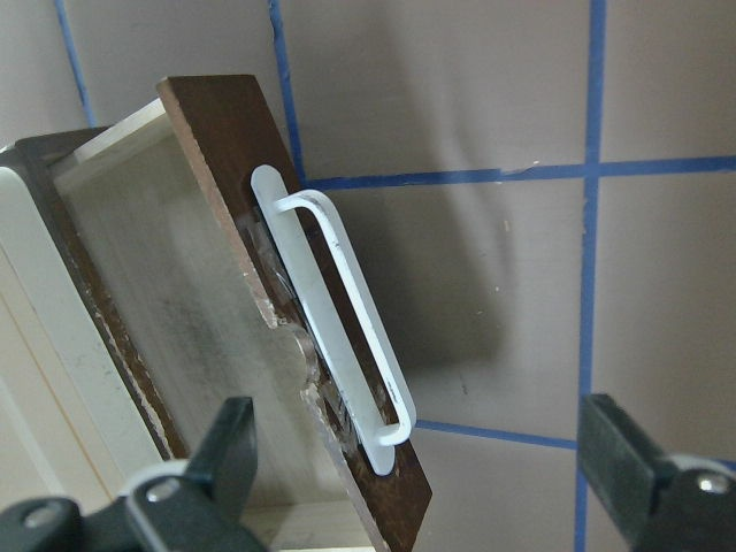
Operator: Is moving up or moving down in the wrist cam view what aims the gripper at the handle at x=380, y=437?
Robot: down
Operator: How far must you still advance to be level with the handle at x=380, y=437, in cm? Round it. Digits only.
Robot: 16
Operator: gripper to the handle at x=380, y=437: go left or go right?
Robot: left
